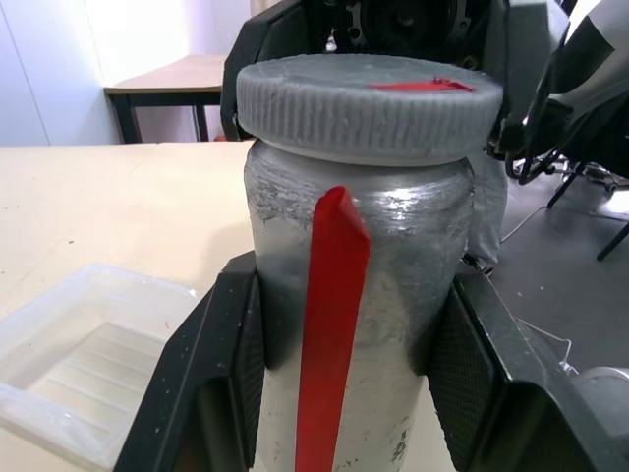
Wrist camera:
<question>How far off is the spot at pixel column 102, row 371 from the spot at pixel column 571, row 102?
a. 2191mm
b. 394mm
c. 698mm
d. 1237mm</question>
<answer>b</answer>
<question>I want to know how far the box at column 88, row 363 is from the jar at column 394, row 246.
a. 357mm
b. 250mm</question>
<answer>b</answer>
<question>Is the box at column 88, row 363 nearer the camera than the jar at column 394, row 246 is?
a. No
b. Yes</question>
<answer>a</answer>
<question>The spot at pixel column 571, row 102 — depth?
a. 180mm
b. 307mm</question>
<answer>b</answer>
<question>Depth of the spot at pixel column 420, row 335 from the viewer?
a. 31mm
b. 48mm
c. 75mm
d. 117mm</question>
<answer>c</answer>
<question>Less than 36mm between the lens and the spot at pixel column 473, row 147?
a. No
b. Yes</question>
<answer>a</answer>
